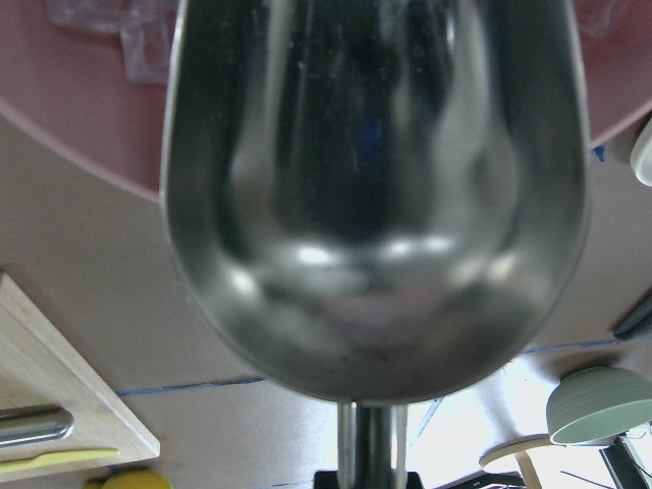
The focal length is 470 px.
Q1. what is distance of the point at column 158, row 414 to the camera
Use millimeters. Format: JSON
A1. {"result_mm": 475}

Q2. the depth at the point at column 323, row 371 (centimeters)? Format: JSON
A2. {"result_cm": 10.9}

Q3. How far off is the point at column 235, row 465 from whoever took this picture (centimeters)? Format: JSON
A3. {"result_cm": 63.8}

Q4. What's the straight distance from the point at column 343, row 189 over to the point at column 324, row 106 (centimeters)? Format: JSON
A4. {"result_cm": 1.9}

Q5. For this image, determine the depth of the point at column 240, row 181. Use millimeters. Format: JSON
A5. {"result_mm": 108}

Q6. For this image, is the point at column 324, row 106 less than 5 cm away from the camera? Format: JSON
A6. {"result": false}

